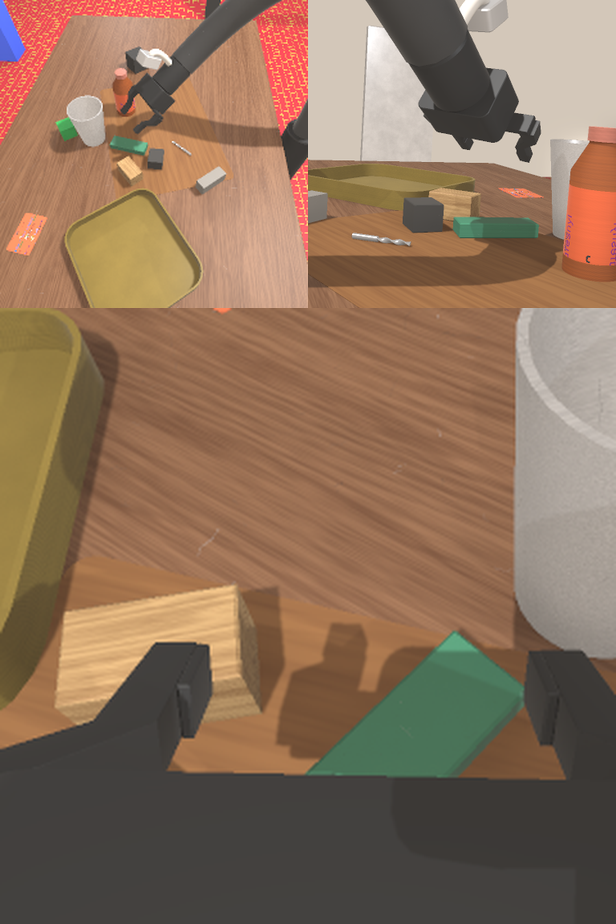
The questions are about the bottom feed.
front-most of the spot at (521, 337), the spot at (246, 739): The spot at (521, 337).
greater camera distance (the spot at (359, 614), the spot at (353, 752)): The spot at (359, 614).
the spot at (293, 490) or the spot at (177, 621) farther away: The spot at (293, 490).
sensor-to-block at pixel (431, 717) distance: 22 centimeters.
lens-to-spot at (328, 697) distance: 25 centimeters.
Distance (the block at pixel (431, 717), the spot at (177, 621)): 9 centimeters.
